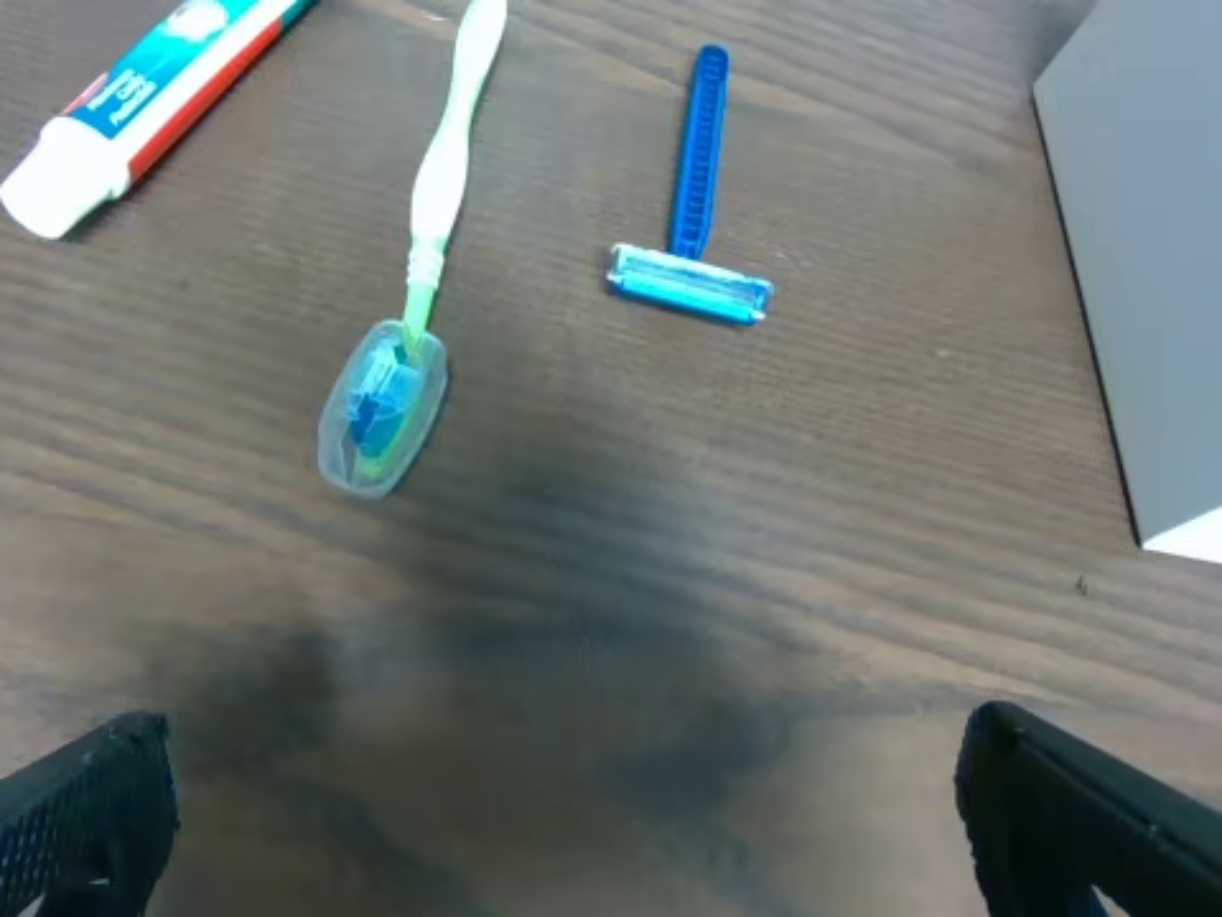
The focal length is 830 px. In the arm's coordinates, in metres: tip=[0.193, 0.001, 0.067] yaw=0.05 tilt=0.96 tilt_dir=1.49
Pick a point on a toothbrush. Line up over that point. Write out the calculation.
Toothbrush: at (439, 194)
Where the gripper would land: (467, 815)
Error right in the picture: about -0.017 m
Error up in the picture: about 0.162 m
Picture right, in the arm's axes = (cos(yaw), sin(yaw)) = (cos(0.05), sin(0.05)) = (0.999, 0.050)
Picture up, in the arm's axes = (-sin(yaw), cos(yaw)) = (-0.050, 0.999)
Move = error right * picture right + error up * picture up = -0.017 * (0.999, 0.050) + 0.162 * (-0.050, 0.999) = (-0.025, 0.161) m
New position = tip + move = (0.193, 0.001) + (-0.025, 0.161) = (0.168, 0.162) m
Length of the move = sqrt((-0.025)^2 + 0.161^2) = 0.163 m
Lined up to begin with (within 0.02 m)? 0.163 >= 0.02, so no
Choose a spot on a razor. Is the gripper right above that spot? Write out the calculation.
Razor: at (693, 217)
Where the gripper would land: (467, 815)
Error right in the picture: about 0.057 m
Error up in the picture: about 0.163 m
Picture right, in the arm's axes = (cos(yaw), sin(yaw)) = (cos(0.05), sin(0.05)) = (0.999, 0.050)
Picture up, in the arm's axes = (-sin(yaw), cos(yaw)) = (-0.050, 0.999)
Move = error right * picture right + error up * picture up = 0.057 * (0.999, 0.050) + 0.163 * (-0.050, 0.999) = (0.049, 0.166) m
New position = tip + move = (0.193, 0.001) + (0.049, 0.166) = (0.242, 0.167) m
Length of the move = sqrt(0.049^2 + 0.166^2) = 0.173 m
Lined up (within 0.02 m)? 0.173 >= 0.02, so no
